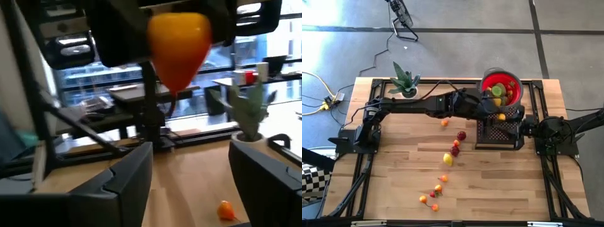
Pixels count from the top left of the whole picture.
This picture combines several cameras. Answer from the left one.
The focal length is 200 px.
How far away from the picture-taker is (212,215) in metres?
0.399

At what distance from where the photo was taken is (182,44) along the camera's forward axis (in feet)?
0.262

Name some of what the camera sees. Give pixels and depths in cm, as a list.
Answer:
- fruit (177, 38): 7.9 cm

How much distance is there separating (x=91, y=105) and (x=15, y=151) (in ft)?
7.704

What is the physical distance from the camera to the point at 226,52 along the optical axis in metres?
3.535

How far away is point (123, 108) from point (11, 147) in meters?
2.502

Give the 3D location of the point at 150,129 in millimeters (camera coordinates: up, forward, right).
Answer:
(-56, 726, 1)

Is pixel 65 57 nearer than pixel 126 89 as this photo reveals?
Yes

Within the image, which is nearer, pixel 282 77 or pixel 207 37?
pixel 207 37

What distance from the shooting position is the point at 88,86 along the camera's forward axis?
12.050ft

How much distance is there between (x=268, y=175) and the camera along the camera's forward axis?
0.214ft

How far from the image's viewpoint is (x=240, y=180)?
8.7cm

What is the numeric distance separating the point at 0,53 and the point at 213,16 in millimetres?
3780

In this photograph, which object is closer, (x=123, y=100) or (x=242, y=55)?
(x=123, y=100)

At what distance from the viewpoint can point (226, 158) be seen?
60.8 cm

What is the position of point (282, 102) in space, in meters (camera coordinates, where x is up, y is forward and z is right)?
(0.200, 3.593, 2.517)

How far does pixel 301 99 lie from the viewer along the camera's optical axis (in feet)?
11.716

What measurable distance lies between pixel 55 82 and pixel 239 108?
12.151 feet
